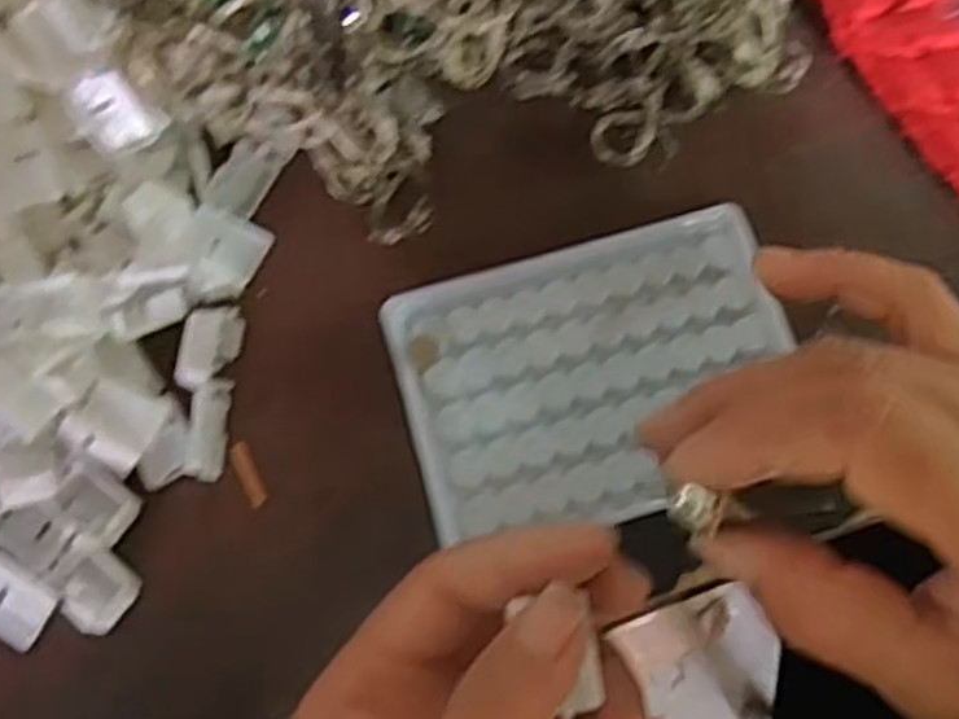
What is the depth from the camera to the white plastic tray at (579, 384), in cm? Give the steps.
Edge pixels: (411, 441), (794, 334)
True size parallel to the image plane: about 13.5 cm
Apparent size = sqrt((794 - 411)^2 + (441 - 334)^2) = 398 px
Focal length: about 1000 px
Depth = focal length * true size / apparent size = 1000 * 13.5 / 398 = 33.9 cm
